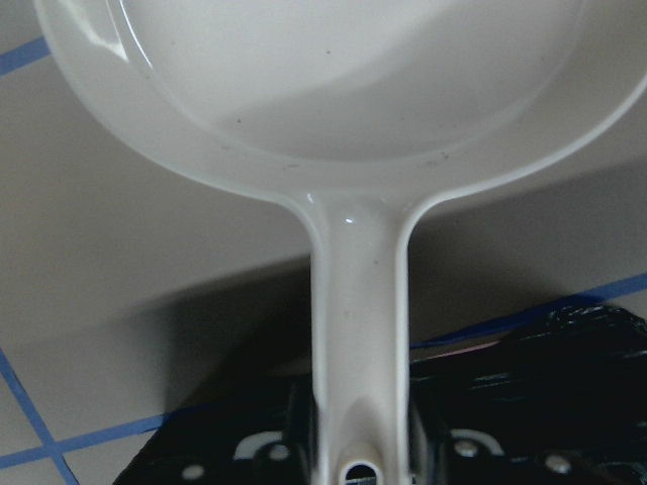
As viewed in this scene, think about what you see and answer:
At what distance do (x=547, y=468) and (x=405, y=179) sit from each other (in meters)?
0.105

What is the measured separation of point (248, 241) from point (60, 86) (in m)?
0.136

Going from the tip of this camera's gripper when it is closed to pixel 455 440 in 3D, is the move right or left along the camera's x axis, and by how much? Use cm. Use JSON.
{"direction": "right", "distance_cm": 2.1}

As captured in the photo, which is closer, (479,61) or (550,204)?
(479,61)

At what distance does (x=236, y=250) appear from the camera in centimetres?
28.2

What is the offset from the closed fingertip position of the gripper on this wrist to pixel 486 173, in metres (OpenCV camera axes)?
(0.047, -0.084, 0.012)

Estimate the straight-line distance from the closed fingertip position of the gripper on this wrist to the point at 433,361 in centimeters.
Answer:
12.7

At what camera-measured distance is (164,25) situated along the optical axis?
0.196 metres

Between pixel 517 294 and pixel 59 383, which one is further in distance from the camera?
pixel 59 383

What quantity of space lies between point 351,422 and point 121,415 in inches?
9.29

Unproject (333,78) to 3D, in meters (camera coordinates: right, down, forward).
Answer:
(0.004, -0.071, 0.200)

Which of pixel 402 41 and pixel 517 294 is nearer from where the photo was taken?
pixel 402 41

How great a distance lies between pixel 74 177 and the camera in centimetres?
27.7

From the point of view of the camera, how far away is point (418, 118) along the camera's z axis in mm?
201

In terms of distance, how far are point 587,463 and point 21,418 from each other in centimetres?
35.7

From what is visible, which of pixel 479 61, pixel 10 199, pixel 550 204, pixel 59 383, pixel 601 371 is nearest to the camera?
pixel 479 61

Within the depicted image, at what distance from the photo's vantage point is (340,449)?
0.474ft

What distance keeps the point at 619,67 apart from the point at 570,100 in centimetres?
1.9

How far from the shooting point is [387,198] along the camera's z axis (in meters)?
0.151

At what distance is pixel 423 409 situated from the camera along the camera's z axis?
0.447 ft

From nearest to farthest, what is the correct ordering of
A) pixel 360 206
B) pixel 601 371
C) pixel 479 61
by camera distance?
pixel 360 206 < pixel 479 61 < pixel 601 371

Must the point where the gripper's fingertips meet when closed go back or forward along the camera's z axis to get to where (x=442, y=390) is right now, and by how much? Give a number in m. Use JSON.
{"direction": "forward", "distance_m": 0.086}

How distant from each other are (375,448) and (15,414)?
0.980 ft

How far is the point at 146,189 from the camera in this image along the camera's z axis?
276 mm

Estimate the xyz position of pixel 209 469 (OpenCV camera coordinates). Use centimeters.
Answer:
(-2.6, 5.1, 10.6)

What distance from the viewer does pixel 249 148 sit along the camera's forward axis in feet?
0.679

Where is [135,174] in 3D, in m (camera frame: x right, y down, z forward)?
(-0.110, -0.041, 0.274)
